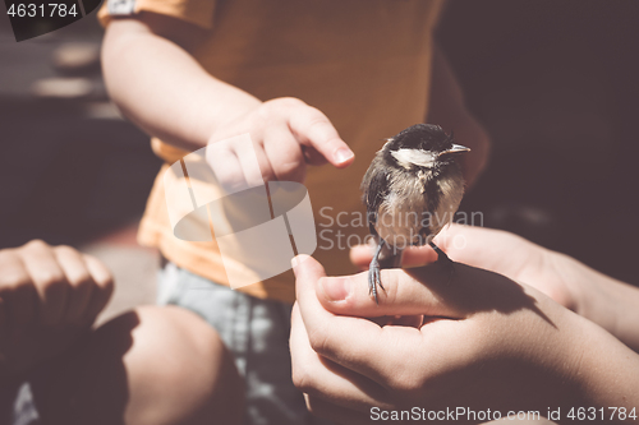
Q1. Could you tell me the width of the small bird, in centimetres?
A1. 4.7 centimeters

